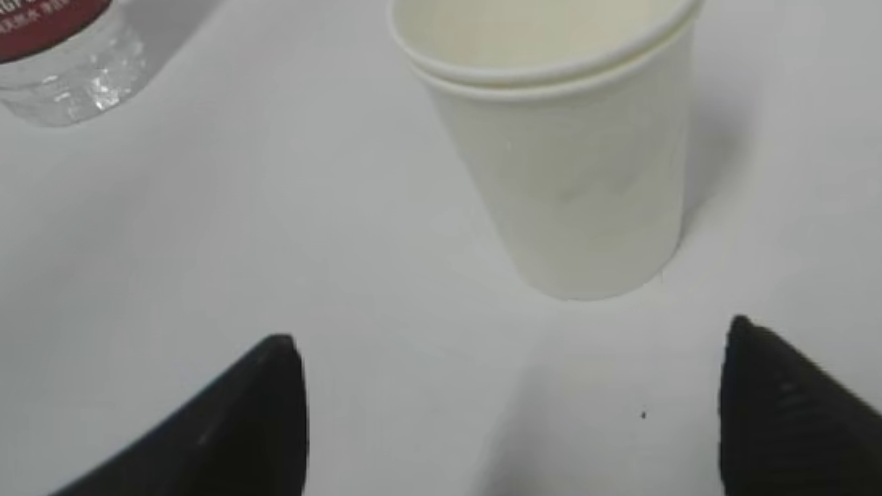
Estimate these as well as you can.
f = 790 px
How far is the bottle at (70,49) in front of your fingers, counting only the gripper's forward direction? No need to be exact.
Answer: About 24 cm, forward only.
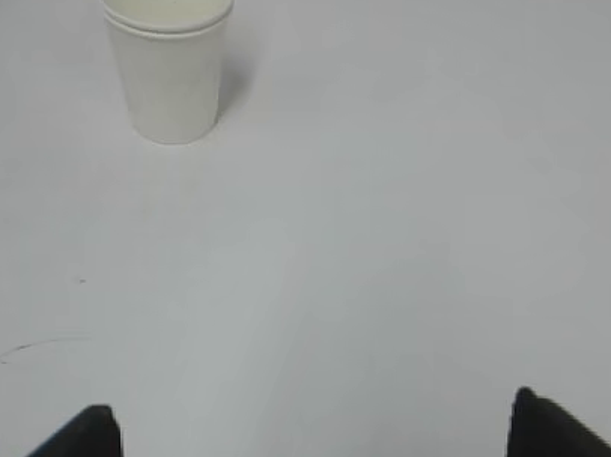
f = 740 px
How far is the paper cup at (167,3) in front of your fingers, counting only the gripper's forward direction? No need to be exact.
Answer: About 36 cm, forward only.
